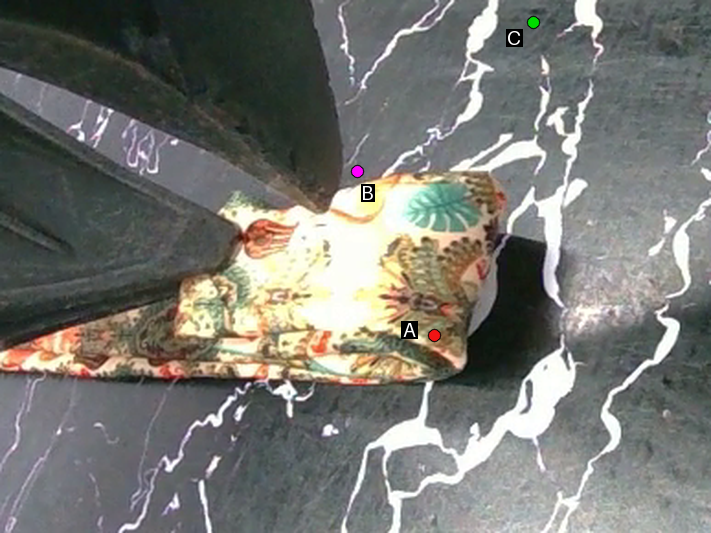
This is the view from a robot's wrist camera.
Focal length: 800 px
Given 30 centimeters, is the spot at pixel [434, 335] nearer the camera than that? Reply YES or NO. YES.
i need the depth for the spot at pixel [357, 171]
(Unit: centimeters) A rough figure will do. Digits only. 23
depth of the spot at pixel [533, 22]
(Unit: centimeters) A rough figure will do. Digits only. 21
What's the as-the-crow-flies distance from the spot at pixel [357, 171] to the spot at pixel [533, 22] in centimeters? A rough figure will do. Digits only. 6
